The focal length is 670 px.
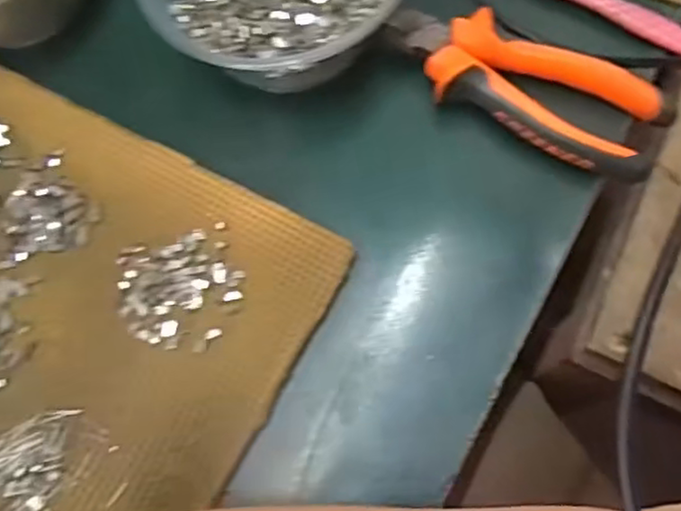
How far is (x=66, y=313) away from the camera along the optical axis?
32.5 cm

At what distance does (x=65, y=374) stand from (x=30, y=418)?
24mm

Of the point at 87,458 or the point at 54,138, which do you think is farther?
the point at 54,138

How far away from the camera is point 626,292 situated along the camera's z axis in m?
0.338

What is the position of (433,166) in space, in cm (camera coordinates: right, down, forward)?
(4.9, -4.7, 34.7)

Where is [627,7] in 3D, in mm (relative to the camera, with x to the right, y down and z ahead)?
(155, -134, 350)

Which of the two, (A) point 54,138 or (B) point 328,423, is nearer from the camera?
(B) point 328,423

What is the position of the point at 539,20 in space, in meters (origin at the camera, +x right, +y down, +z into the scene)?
(0.111, -0.132, 0.363)

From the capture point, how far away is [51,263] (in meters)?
0.335

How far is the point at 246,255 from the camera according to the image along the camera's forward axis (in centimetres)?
32.5

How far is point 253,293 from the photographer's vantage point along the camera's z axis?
32.0cm

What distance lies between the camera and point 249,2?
342 millimetres

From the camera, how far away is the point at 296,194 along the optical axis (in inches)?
13.27

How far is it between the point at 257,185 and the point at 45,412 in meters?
0.144

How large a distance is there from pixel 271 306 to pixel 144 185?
9.3cm

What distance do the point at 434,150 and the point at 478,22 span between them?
69 millimetres

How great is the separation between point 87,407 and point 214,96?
17.1cm

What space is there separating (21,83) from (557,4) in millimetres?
301

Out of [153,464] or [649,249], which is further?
[649,249]

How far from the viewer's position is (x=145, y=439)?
0.306 meters

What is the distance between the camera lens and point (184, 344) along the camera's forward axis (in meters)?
0.314
